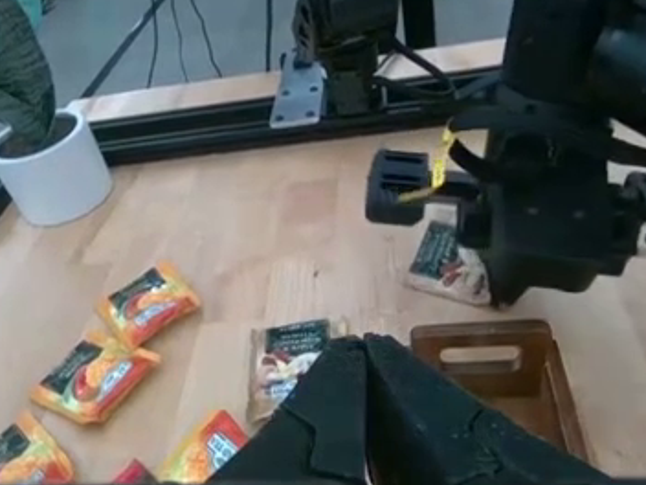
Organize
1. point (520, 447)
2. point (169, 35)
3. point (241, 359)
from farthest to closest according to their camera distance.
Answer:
point (169, 35), point (241, 359), point (520, 447)

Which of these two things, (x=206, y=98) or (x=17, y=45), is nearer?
(x=17, y=45)

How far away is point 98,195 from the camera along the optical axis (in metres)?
0.566

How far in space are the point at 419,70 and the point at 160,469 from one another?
483 mm

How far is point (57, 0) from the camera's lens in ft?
14.375

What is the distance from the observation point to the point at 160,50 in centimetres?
322.3

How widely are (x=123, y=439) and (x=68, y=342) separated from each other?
10.9 cm

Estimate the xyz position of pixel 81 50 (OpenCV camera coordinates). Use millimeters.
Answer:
(-1428, -1132, 3451)

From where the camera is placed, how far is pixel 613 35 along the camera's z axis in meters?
0.235

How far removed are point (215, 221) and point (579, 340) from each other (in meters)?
0.302

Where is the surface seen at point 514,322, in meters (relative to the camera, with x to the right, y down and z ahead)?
(0.096, 0.040, 0.302)

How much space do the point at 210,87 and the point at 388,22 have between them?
10.94 inches

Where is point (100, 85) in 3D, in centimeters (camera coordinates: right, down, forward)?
(-115.7, -81.2, 303.3)

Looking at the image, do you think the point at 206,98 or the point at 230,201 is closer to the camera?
the point at 230,201

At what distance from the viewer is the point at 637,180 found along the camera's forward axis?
0.855ft

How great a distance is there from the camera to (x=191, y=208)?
537mm

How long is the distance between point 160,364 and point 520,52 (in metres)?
0.293

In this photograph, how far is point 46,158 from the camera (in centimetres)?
51.4

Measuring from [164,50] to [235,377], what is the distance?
3.148 meters

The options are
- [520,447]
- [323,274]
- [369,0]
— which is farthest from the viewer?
[369,0]

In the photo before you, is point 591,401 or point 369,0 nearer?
point 591,401

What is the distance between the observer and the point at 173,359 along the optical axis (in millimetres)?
402

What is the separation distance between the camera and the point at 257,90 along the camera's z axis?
0.689 m
